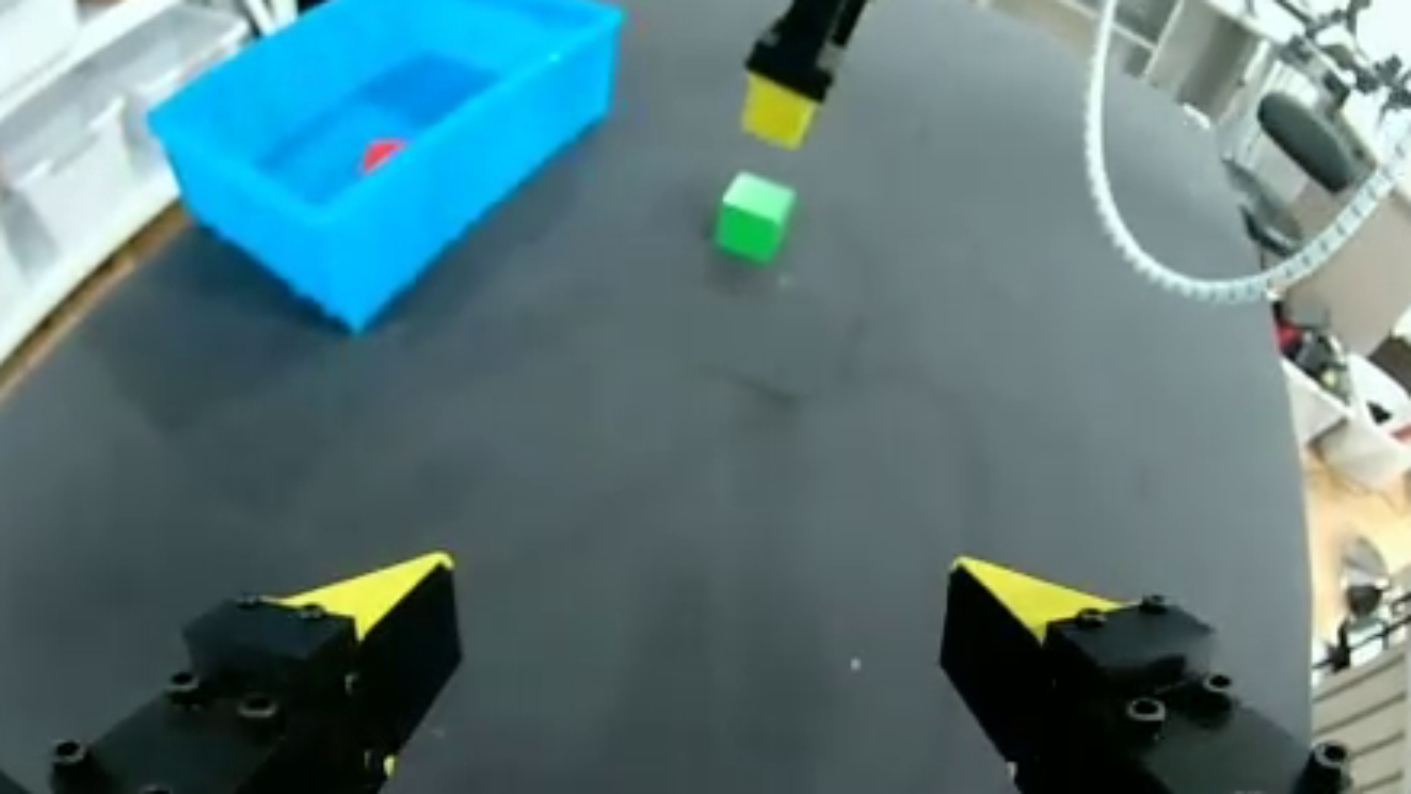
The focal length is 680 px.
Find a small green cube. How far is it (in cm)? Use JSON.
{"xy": [753, 222], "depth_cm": 32.9}
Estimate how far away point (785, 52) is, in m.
0.199
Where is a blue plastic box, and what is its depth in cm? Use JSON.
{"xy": [475, 65], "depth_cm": 42.2}
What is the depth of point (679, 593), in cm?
22.5
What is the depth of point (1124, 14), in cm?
216.9
